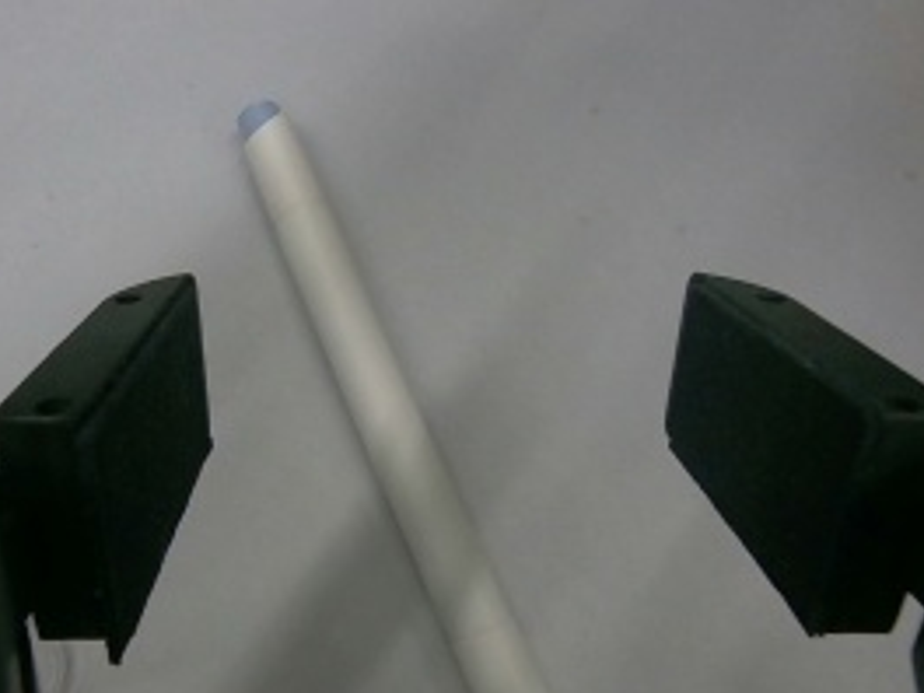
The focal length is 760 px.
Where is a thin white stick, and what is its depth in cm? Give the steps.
Location: (383, 414)
Edges: (370, 460), (428, 435)
Span in pixels = sqrt((428 - 370)^2 + (460 - 435)^2) = 63 px
Physical span ≈ 1.2 cm
Depth = focal length * physical span / span in pixels = 760 * 1.2 / 63 = 14.5 cm
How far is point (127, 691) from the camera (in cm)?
14.2
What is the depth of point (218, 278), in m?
0.169
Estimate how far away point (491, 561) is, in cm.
15.0
